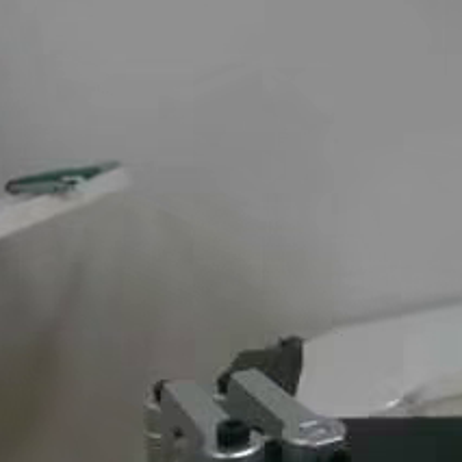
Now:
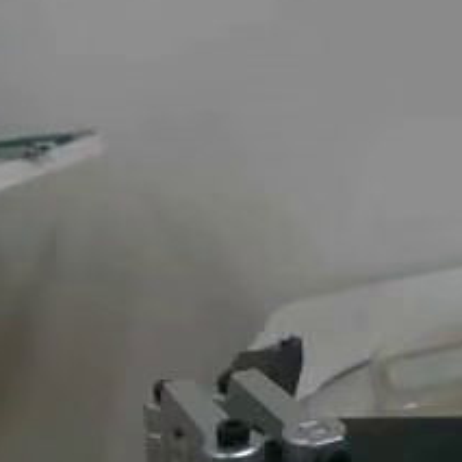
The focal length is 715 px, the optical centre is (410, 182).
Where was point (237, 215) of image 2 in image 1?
[262, 246]
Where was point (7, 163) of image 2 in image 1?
[35, 199]
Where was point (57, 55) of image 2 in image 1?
[82, 87]
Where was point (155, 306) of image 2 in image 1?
[179, 339]
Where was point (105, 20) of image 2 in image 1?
[130, 52]
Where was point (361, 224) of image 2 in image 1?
[388, 254]
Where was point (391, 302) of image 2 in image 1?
[420, 335]
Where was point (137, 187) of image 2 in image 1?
[162, 218]
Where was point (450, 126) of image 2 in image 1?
out of view
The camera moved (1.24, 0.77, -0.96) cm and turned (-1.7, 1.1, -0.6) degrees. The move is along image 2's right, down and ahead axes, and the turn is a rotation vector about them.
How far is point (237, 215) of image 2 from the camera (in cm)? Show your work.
Match in image 1: (262, 246)
Lens distortion: small
With the camera's turn undone = (262, 246) rotated by (1.7, -1.1, 0.6) degrees = (247, 223)
Disparity in x = 247 - 237 = 10 px
Pixels from centre = 247 - 410 = -163 px
Depth = (focal length * move right - pixels from centre * move ahead) / disparity = (715 * 1.24 - (-163) * (-0.96)) / 10 = (886.6 - 156.48) / 10 = 730.12 / 10 = 73.0 cm
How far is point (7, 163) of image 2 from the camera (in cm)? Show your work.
Match in image 1: (35, 199)
Lens distortion: small
With the camera's turn undone = (35, 199) rotated by (1.7, -1.1, 0.6) degrees = (17, 174)
Disparity in y = 174 - 163 = 11 px
Pixels from centre = 174 - 182 = -8 px
Depth = (focal length * move down - pixels from centre * move ahead) / disparity = (715 * 0.77 - (-8) * (-0.96)) / 11 = (550.55 - 7.68) / 11 = 542.87 / 11 = 49.4 cm
